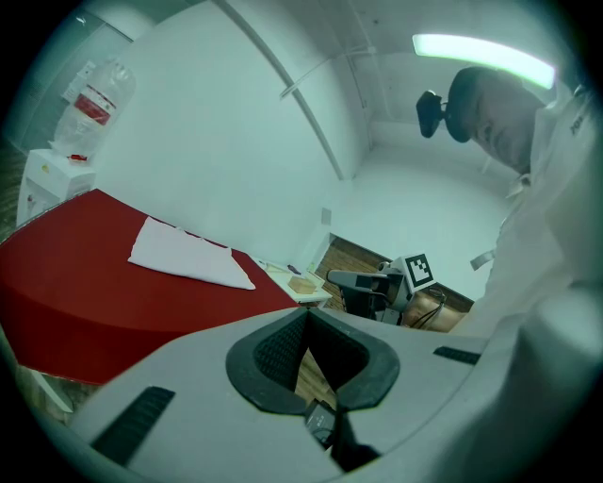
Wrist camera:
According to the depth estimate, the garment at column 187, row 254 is 55.4 centimeters from the camera.
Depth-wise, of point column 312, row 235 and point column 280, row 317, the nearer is point column 280, row 317.
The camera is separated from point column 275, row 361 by 6.7 centimeters.
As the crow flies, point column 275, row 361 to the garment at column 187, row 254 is 72.1 centimeters.
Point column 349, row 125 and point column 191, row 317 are 208.9 centimeters apart.
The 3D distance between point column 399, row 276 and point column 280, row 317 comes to 21.3 centimeters.
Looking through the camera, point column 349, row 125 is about 140.3 centimeters away.
